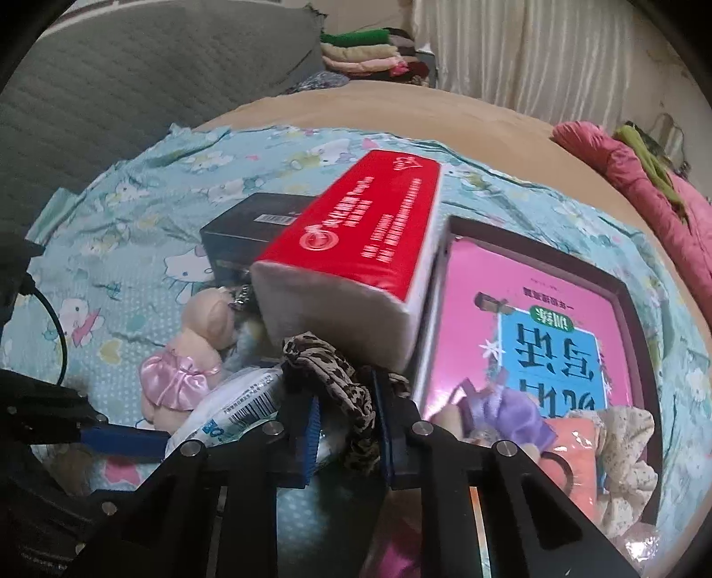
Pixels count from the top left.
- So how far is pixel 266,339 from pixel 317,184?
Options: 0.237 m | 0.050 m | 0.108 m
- 0.237 m
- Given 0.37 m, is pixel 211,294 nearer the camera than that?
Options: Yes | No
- Yes
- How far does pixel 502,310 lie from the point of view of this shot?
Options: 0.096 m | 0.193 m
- 0.193 m
